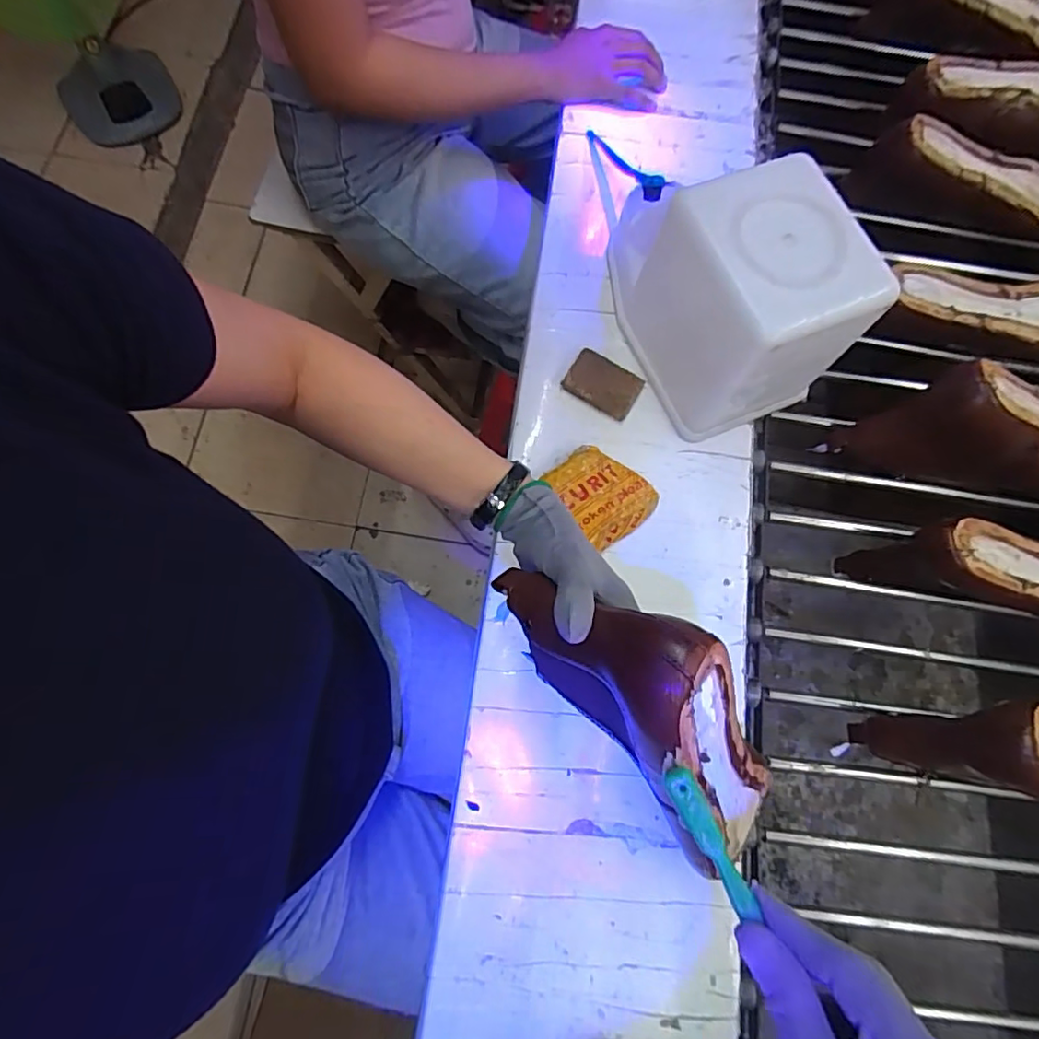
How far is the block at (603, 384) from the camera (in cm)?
56.5
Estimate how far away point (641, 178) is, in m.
0.60
